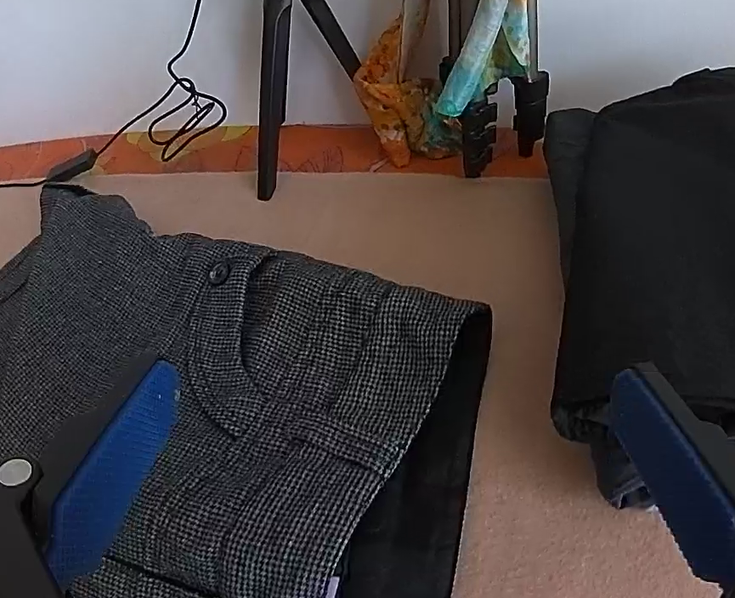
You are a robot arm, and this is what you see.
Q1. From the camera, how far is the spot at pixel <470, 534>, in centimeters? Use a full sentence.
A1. The camera is separated from the spot at pixel <470, 534> by 21.8 centimeters.

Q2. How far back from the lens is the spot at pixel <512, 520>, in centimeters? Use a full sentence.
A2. The camera sees the spot at pixel <512, 520> at a depth of 22.0 centimeters.

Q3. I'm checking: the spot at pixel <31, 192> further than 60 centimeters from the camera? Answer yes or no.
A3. no

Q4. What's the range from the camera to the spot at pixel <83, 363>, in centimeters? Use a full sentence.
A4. The spot at pixel <83, 363> has a depth from the camera of 28.5 centimeters.

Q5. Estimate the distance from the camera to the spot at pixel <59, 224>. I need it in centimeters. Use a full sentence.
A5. The estimated depth of the spot at pixel <59, 224> from the camera is 34.1 centimeters.

